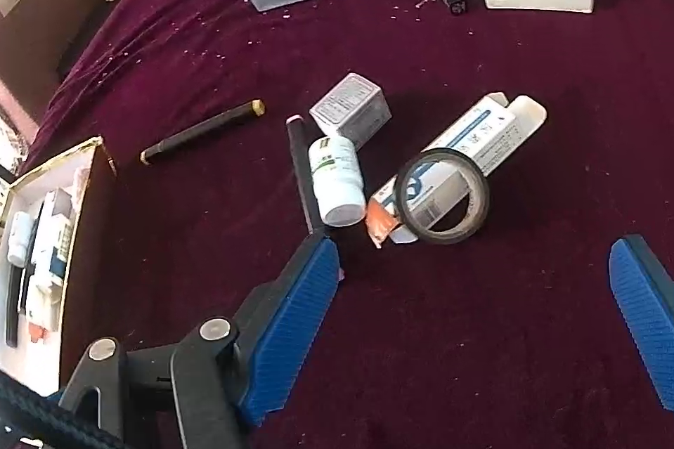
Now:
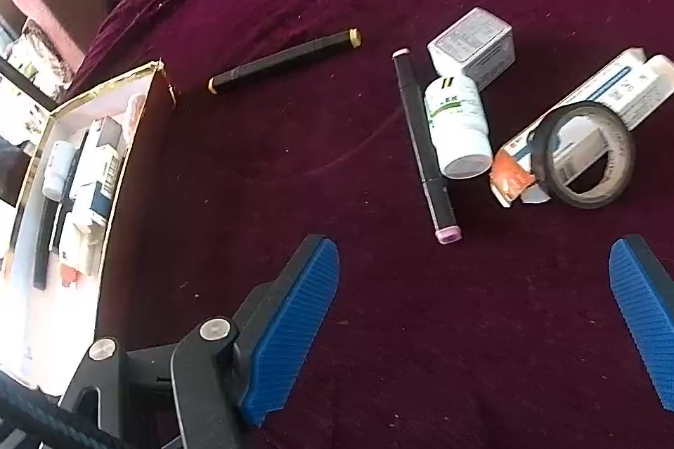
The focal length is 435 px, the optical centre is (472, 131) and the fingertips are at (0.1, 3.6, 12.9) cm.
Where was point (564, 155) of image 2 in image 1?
[425, 198]
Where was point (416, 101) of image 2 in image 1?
[304, 161]
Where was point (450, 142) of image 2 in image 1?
[327, 195]
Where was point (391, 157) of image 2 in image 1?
[288, 212]
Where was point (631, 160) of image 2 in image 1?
[486, 197]
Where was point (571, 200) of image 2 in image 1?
[431, 238]
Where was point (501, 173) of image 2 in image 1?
[373, 219]
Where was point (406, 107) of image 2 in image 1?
[297, 167]
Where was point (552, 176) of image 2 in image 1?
[407, 219]
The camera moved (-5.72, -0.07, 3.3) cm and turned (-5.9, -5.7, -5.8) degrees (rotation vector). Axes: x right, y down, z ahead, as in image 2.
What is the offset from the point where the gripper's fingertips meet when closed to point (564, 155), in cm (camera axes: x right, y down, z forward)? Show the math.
Match in image 1: (425, 198)
Lens distortion: small
Corrected for the turn = (425, 198) rotated by (5.9, 5.7, 5.8) degrees = (465, 150)
Shift in x = 465 - 564 = -99 px
Pixels from centre = 465 - 472 = -7 px
Depth = (focal length · move right - pixels from centre · move ahead) / shift = (435 · (-5.72) - (-7) · 3.3) / (-99) = (-2488.2 - (-23.1)) / (-99) = -2465.1 / (-99) = 24.9 cm
Right of the camera = (x - centre x) · depth / focal length = (564 - 472) · 24.9 / 435 = 5.3 cm
Down from the camera = (y - centre y) · depth / focal length = (155 - 131) · 24.9 / 435 = 1.4 cm
Offset = (right, down, depth) - fingertips = (5.3, 1.4, 24.9) - (0.1, 3.6, 12.9) = (5.2, -2.2, 12.0) cm
If I closed now, would that point be between the fingertips? no
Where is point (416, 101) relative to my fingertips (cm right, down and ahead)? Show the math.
Match in image 1: (304, 161)
Lens distortion: too large to triangulate
Depth ≈ 28.3 cm
Right of the camera = (x - centre x) · depth / focal length = (416 - 472) · 28.3 / 435 = -3.6 cm
Down from the camera = (y - centre y) · depth / focal length = (101 - 131) · 28.3 / 435 = -2.0 cm
Offset = (right, down, depth) - fingertips = (-3.6, -2.0, 28.3) - (0.1, 3.6, 12.9) = (-3.7, -5.6, 15.4) cm
If I closed now, would that point be between the fingertips? no
